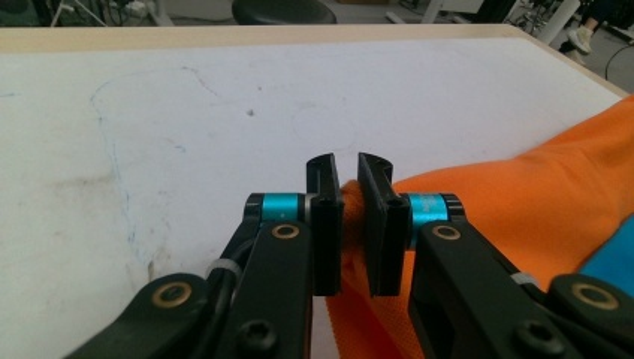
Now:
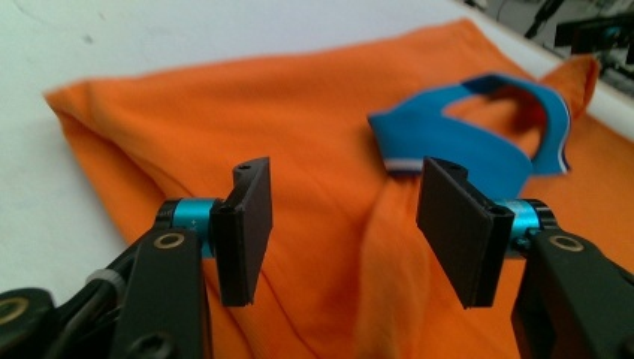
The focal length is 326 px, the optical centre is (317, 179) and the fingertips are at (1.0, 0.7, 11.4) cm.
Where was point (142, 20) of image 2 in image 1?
[291, 92]
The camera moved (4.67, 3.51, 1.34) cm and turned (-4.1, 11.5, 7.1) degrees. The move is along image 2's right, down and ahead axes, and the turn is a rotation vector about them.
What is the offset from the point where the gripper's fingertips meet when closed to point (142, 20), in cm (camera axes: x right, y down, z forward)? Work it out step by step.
Match in image 1: (291, 92)
Lens distortion: small
With the camera's turn undone = (291, 92) rotated by (4.1, -11.5, -7.1) degrees = (209, 71)
Shift in x = 209 - 142 = 67 px
Pixels from centre = 209 - 317 = -108 px
Depth = (focal length * move right - pixels from centre * move ahead) / shift = (326 * 4.67 - (-108) * 1.34) / 67 = (1522.42 - (-144.72)) / 67 = 1667.14 / 67 = 24.9 cm
Right of the camera ≈ -13.5 cm
Down from the camera ≈ -12.3 cm
Offset = (right, down, depth) - fingertips = (-13.5, -12.3, 24.9) - (1.0, 0.7, 11.4) = (-14.5, -13.0, 13.5) cm
Between the fingers? no
